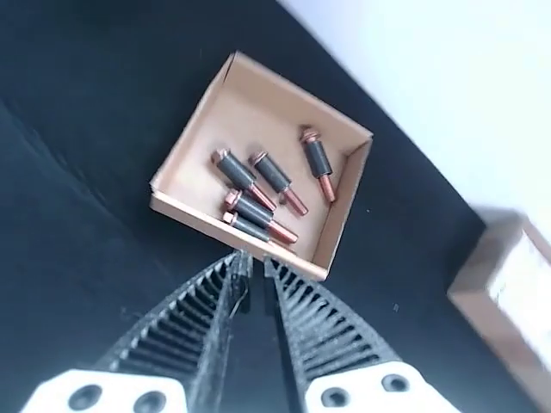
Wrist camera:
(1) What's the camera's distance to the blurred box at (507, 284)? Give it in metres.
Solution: Approx. 0.384 metres.
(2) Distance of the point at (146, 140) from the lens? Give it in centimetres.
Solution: Approx. 33.9 centimetres.
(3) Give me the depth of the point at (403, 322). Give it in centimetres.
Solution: Approx. 38.5 centimetres.
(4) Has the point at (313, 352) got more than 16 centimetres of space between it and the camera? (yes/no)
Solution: No.
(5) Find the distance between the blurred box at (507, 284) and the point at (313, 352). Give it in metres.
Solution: Approx. 0.368 metres.
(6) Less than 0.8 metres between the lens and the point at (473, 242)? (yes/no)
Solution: Yes.
